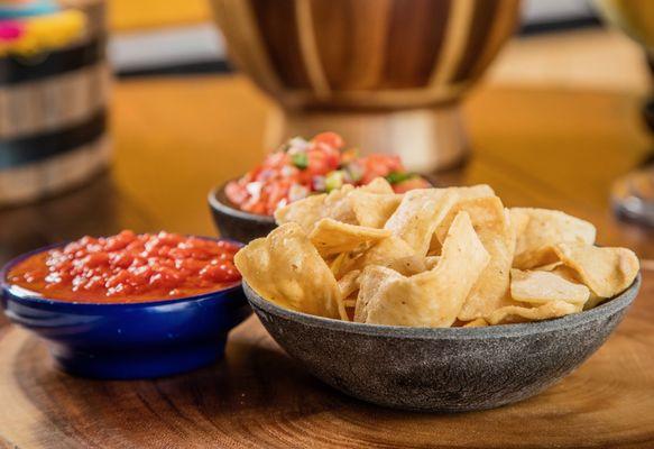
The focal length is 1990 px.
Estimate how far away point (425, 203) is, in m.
0.910
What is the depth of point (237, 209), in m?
1.112
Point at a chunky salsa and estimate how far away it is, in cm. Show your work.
Location: (128, 268)
Endpoints: (7, 275), (231, 262)
Span in pixels = √((231 − 7)² + (275 − 262)²) = 224 px
Actual span ≈ 11.1 cm
Distance from the camera = focal length × actual span ÷ span in pixels = 1990 × 11.1 ÷ 224 = 98.6 cm
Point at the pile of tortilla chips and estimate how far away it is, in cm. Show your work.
Location: (431, 259)
Endpoints: (239, 253), (636, 266)
Span in pixels = √((636 − 239)² + (266 − 253)²) = 397 px
Actual span ≈ 18.0 cm
Distance from the camera = focal length × actual span ÷ span in pixels = 1990 × 18.0 ÷ 397 = 90.2 cm
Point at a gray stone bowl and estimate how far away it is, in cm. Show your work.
Location: (442, 356)
Endpoints: (291, 353), (610, 332)
Span in pixels = √((610 − 291)² + (353 − 332)²) = 320 px
Actual span ≈ 14.2 cm
Distance from the camera = focal length × actual span ÷ span in pixels = 1990 × 14.2 ÷ 320 = 88.3 cm
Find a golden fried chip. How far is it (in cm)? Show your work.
Location: (426, 285)
Endpoints: (356, 320), (485, 249)
Span in pixels = √((485 − 356)² + (320 − 249)²) = 147 px
Actual span ≈ 6.4 cm
Distance from the camera = focal length × actual span ÷ span in pixels = 1990 × 6.4 ÷ 147 = 86.6 cm
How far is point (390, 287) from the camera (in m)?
0.856
